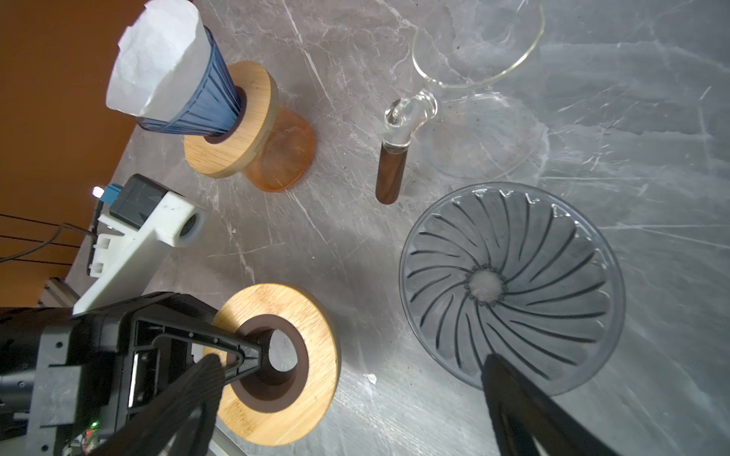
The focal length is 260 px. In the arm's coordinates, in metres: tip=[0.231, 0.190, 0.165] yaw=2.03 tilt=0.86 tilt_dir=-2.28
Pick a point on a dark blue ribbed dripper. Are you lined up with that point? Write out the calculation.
Dark blue ribbed dripper: pixel (205, 106)
Spot straight below the gripper: (424, 332)
Gap right in the image ≈ -0.138 m
Gap up in the image ≈ 0.167 m
Image right, in the arm's axes = (cos(yaw), sin(yaw)) = (cos(2.03), sin(2.03)) = (-0.443, 0.896)
Image up, in the arm's axes = (-sin(yaw), cos(yaw)) = (-0.896, -0.443)
Move = gap right × image right + gap up × image up = -0.138 × (-0.443, 0.896) + 0.167 × (-0.896, -0.443) = (-0.088, -0.198) m
New position = tip + move = (0.231, 0.190) + (-0.088, -0.198) = (0.143, -0.008) m
Distance to move = √((-0.088)² + (-0.198)²) = 0.217 m
Lined up (within 0.02 m)? 0.217 ≥ 0.02, so no
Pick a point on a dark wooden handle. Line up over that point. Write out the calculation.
Dark wooden handle: pixel (391, 174)
Spot straight below the gripper: (424, 332)
Gap right in the image ≈ -0.006 m
Gap up in the image ≈ 0.114 m
Image right, in the arm's axes = (cos(yaw), sin(yaw)) = (cos(2.03), sin(2.03)) = (-0.443, 0.896)
Image up, in the arm's axes = (-sin(yaw), cos(yaw)) = (-0.896, -0.443)
Move = gap right × image right + gap up × image up = -0.006 × (-0.443, 0.896) + 0.114 × (-0.896, -0.443) = (-0.099, -0.056) m
New position = tip + move = (0.231, 0.190) + (-0.099, -0.056) = (0.132, 0.134) m
Distance to move = √((-0.099)² + (-0.056)²) = 0.114 m
Lined up already (within 0.02 m)? 0.114 ≥ 0.02, so no
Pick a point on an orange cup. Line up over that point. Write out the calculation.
Orange cup: pixel (280, 154)
Spot straight below the gripper: (424, 332)
Gap right in the image ≈ -0.176 m
Gap up in the image ≈ 0.209 m
Image right, in the arm's axes = (cos(yaw), sin(yaw)) = (cos(2.03), sin(2.03)) = (-0.443, 0.896)
Image up, in the arm's axes = (-sin(yaw), cos(yaw)) = (-0.896, -0.443)
Move = gap right × image right + gap up × image up = -0.176 × (-0.443, 0.896) + 0.209 × (-0.896, -0.443) = (-0.109, -0.250) m
New position = tip + move = (0.231, 0.190) + (-0.109, -0.250) = (0.122, -0.060) m
Distance to move = √((-0.109)² + (-0.250)²) = 0.273 m
Lined up already (within 0.02 m)? 0.273 ≥ 0.02, so no
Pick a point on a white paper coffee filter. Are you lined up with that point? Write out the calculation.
White paper coffee filter: pixel (154, 59)
Spot straight below the gripper: (424, 332)
Gap right in the image ≈ -0.133 m
Gap up in the image ≈ 0.168 m
Image right, in the arm's axes = (cos(yaw), sin(yaw)) = (cos(2.03), sin(2.03)) = (-0.443, 0.896)
Image up, in the arm's axes = (-sin(yaw), cos(yaw)) = (-0.896, -0.443)
Move = gap right × image right + gap up × image up = -0.133 × (-0.443, 0.896) + 0.168 × (-0.896, -0.443) = (-0.092, -0.194) m
New position = tip + move = (0.231, 0.190) + (-0.092, -0.194) = (0.139, -0.004) m
Distance to move = √((-0.092)² + (-0.194)²) = 0.215 m
Lined up (within 0.02 m)? 0.215 ≥ 0.02, so no
